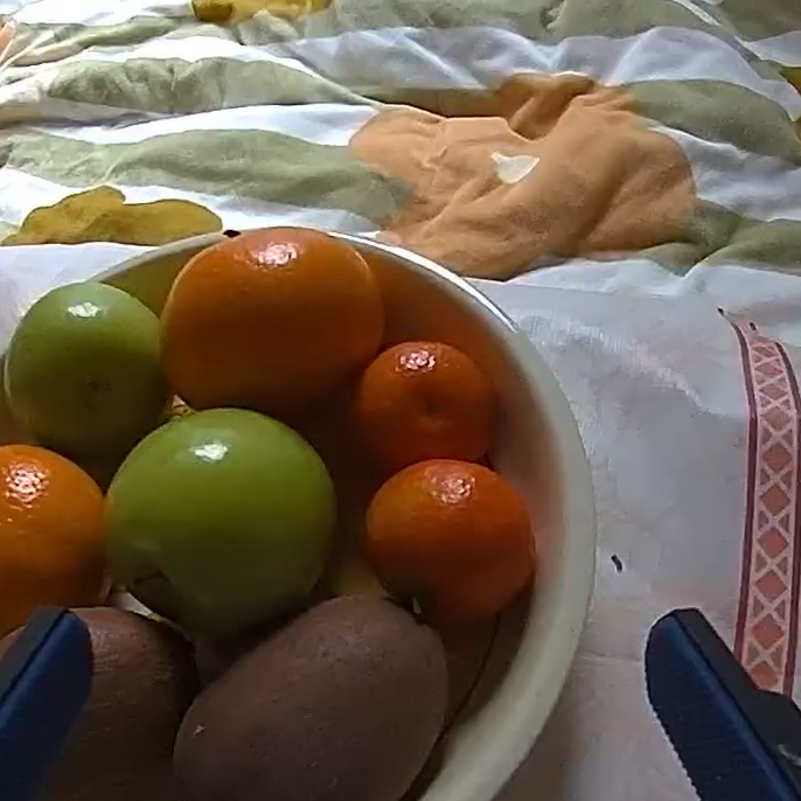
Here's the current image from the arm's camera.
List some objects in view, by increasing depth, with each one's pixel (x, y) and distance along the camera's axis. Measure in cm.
1. green apple: [222, 523]; 14.5 cm
2. orange fruit: [453, 537]; 14.9 cm
3. orange fruit: [276, 320]; 17.1 cm
4. orange fruit: [417, 401]; 17.2 cm
5. green apple: [83, 374]; 18.8 cm

